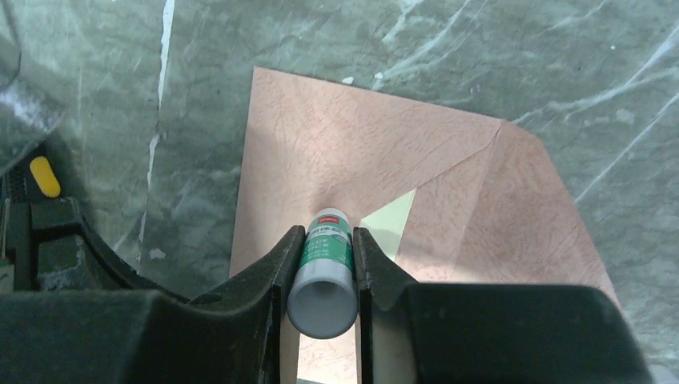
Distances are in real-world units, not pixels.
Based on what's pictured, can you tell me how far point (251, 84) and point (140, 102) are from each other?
0.052 meters

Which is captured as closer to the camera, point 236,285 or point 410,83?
point 236,285

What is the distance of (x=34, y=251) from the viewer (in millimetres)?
98

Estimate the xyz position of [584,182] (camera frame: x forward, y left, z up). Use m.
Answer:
(0.160, -0.111, 0.004)

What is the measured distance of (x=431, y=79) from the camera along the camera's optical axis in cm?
14.9

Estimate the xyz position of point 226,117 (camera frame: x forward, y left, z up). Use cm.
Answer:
(15.7, 5.4, 3.3)

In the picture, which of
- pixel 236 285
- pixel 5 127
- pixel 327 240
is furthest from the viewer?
pixel 5 127

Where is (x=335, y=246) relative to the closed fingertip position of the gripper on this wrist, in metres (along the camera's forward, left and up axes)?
(-0.033, -0.002, 0.000)

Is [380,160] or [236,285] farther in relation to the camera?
[380,160]

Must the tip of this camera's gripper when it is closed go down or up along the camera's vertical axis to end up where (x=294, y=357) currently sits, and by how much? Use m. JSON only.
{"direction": "down", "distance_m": 0.036}

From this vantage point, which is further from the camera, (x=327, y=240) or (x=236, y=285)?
(x=327, y=240)

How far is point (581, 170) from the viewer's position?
159 mm

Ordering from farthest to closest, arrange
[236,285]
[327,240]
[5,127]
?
[5,127], [327,240], [236,285]

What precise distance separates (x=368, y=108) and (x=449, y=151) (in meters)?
0.041

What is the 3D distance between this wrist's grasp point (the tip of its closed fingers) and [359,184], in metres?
0.029

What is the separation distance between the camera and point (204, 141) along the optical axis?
0.161 meters

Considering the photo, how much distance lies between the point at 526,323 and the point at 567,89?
15.1 centimetres

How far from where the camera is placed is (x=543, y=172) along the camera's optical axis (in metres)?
0.159

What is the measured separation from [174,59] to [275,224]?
0.283 ft

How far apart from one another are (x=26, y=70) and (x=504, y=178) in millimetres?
222

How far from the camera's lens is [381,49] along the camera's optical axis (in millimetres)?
146

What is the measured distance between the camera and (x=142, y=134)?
0.161 meters

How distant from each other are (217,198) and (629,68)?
19.2 cm

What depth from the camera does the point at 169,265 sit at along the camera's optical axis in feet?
0.595

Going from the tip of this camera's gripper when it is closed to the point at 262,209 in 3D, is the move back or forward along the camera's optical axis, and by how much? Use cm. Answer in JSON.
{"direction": "forward", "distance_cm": 2.0}

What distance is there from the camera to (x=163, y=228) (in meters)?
0.175

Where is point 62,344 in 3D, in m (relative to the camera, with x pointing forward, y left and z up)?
(0.030, 0.025, -0.014)
